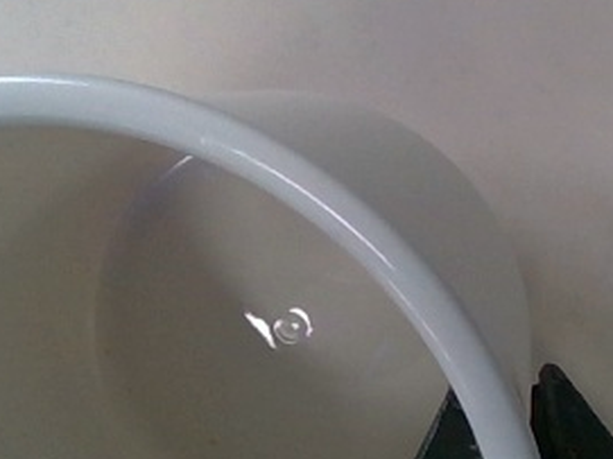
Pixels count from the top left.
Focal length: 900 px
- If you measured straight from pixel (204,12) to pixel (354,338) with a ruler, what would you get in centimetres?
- 7.5 cm
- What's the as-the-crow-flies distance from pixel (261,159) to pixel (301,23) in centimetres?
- 12.2 cm
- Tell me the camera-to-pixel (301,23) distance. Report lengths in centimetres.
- 19.0 cm
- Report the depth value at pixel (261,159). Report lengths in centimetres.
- 7.4 cm
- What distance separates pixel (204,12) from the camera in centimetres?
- 19.3 cm
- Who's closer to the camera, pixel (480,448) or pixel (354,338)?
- Pixel (480,448)
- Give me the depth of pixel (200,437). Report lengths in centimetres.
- 17.9 cm
